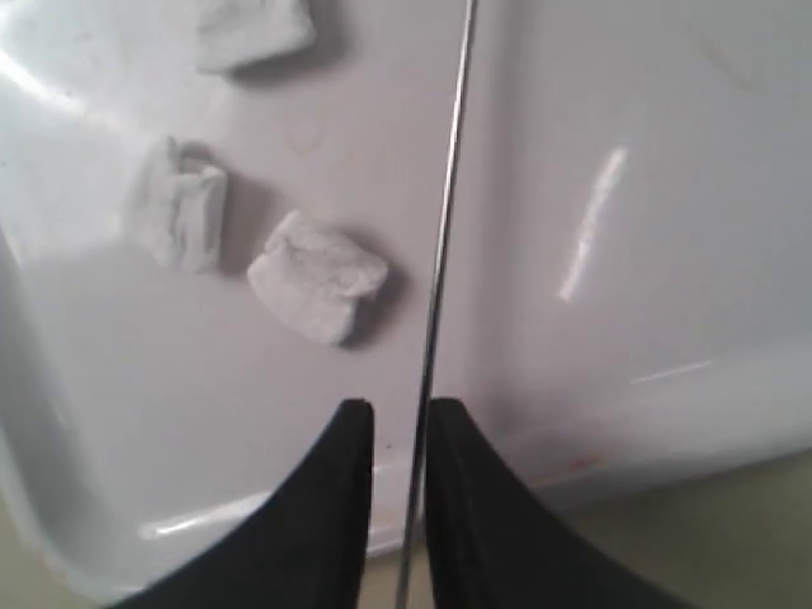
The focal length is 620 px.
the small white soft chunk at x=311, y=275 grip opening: 24 millimetres
